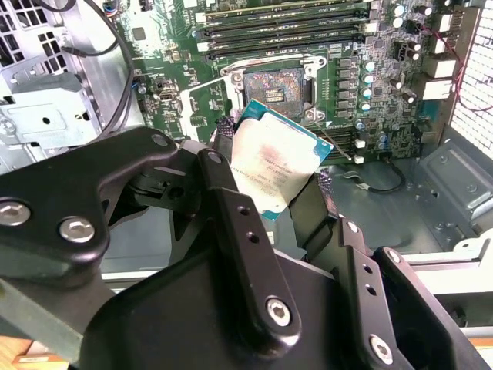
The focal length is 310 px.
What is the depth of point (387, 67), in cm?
29.4
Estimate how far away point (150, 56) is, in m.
0.294
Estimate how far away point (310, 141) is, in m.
0.140
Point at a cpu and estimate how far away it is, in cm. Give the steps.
Pixel: (273, 166)
Endpoints: (233, 141), (305, 184)
Span in the image = sqrt((305 - 233)^2 + (184 - 141)^2) = 84 px
True span ≈ 3.9 cm
Depth = focal length * true span / span in the image = 310 * 3.9 / 84 = 14.4 cm
